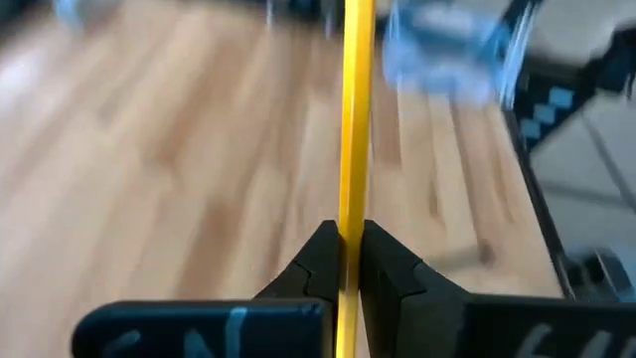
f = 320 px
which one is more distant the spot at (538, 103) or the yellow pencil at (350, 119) the spot at (538, 103)
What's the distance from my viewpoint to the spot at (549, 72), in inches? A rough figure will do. roughly 24 in
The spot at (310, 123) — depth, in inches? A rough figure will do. roughly 17 in
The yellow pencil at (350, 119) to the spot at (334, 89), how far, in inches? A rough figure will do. roughly 17 in
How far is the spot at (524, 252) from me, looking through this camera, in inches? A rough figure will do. roughly 15 in
